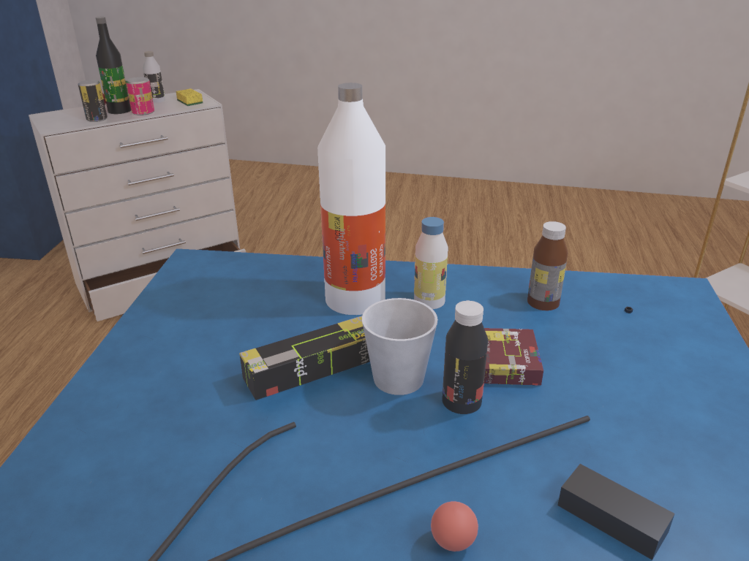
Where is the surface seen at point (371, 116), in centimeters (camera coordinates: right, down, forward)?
(-1.7, -84.3, 340.7)

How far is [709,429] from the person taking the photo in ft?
2.431

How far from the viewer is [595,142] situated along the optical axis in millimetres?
3220

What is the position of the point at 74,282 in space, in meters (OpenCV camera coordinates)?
(-1.163, 0.007, 2.578)

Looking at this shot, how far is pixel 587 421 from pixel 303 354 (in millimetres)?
336

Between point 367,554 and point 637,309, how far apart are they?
1.821 ft

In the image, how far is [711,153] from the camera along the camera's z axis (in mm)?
3123

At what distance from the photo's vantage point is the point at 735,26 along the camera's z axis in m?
2.841

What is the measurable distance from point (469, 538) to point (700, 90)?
298.5 cm

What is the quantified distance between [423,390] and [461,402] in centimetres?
6.1

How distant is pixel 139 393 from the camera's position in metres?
0.799

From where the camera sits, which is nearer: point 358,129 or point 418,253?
point 358,129

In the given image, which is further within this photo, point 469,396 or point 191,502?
point 469,396

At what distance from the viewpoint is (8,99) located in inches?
97.53

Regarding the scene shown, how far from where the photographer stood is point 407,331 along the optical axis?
0.823m

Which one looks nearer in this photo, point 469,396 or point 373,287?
point 469,396

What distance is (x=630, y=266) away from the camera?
2655 millimetres
